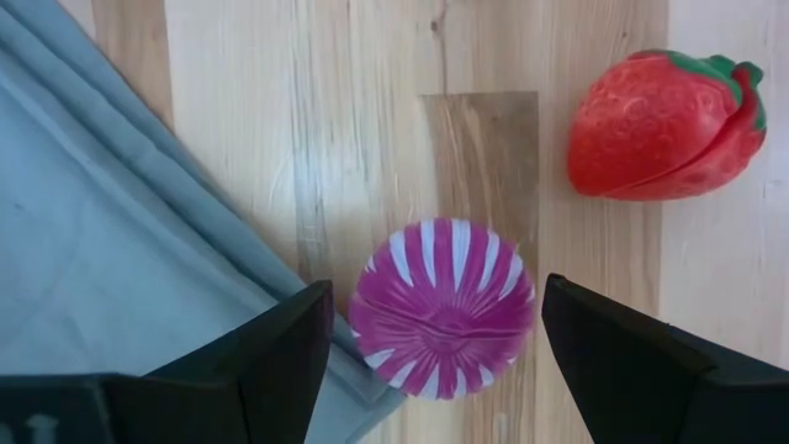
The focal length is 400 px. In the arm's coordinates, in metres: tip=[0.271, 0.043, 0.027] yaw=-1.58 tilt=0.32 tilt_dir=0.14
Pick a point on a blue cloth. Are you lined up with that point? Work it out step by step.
Blue cloth: at (111, 247)
Spot straight below the gripper: (434, 293)
Offset right in the image ≈ -0.105 m
Offset up in the image ≈ 0.012 m
Image right, in the arm's axes = (cos(yaw), sin(yaw)) = (cos(-1.58), sin(-1.58)) = (-0.009, -1.000)
Image up, in the arm's axes = (-sin(yaw), cos(yaw)) = (1.000, -0.009)
Move = offset right * image right + offset up * image up = -0.105 * (-0.009, -1.000) + 0.012 * (1.000, -0.009) = (0.013, 0.105) m
Target = tip + move = (0.271, 0.043) + (0.013, 0.105) = (0.284, 0.148) m
Distance to move = sqrt(0.013^2 + 0.105^2) = 0.106 m
Lined up (within 0.02 m)? 0.106 >= 0.02, so no
